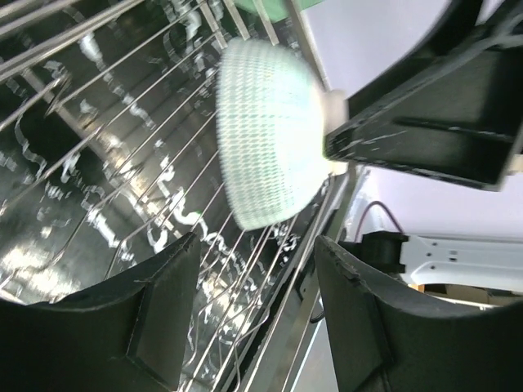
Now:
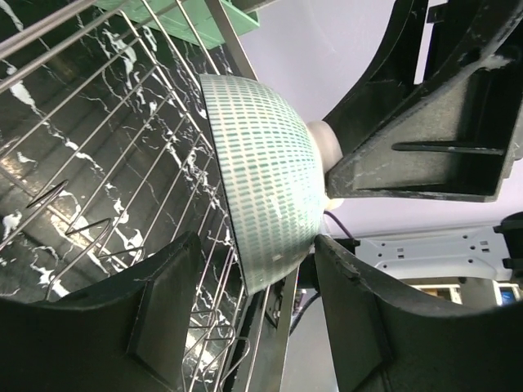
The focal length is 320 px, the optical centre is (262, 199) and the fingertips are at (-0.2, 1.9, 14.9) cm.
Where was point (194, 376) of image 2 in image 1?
[215, 333]
